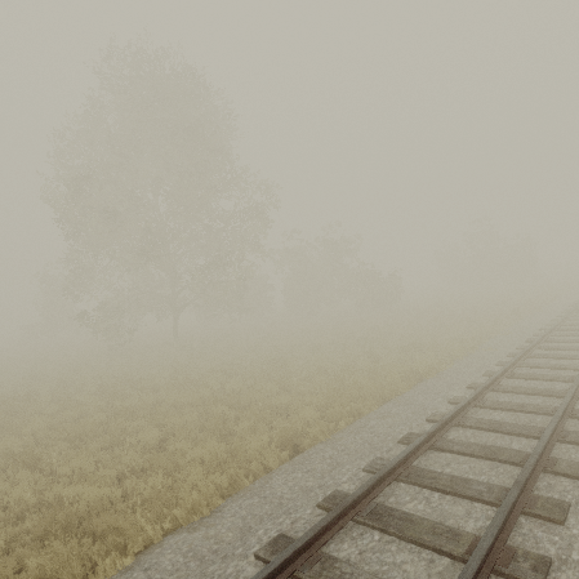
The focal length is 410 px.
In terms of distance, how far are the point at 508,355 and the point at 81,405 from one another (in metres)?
13.1

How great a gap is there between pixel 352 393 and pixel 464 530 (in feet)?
20.6

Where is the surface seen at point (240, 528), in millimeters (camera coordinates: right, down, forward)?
(-688, 3223, 5445)

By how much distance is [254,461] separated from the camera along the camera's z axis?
25.3 feet

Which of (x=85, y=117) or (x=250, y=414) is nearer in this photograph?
(x=250, y=414)

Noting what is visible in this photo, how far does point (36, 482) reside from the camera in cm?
776

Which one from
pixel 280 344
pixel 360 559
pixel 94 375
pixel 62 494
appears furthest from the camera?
pixel 280 344

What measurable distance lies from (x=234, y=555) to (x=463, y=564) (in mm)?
2454

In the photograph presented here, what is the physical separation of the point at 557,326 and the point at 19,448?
730 inches

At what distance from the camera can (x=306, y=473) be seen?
6.88 metres

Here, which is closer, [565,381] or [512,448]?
[512,448]

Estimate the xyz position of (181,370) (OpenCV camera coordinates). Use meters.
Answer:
(-4.34, 3.22, 15.77)

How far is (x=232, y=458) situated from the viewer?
7.72 meters

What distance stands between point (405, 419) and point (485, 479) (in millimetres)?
2910

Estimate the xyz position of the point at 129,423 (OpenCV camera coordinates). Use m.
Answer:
(-4.32, 3.60, 10.53)

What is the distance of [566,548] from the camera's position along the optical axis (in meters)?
4.58

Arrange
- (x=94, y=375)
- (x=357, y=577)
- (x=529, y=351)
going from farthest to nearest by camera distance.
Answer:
(x=94, y=375) → (x=529, y=351) → (x=357, y=577)

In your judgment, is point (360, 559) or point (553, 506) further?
point (553, 506)

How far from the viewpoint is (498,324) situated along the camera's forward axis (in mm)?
19876

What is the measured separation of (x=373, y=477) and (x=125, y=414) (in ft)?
25.1

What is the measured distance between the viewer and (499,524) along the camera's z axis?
4.67 metres
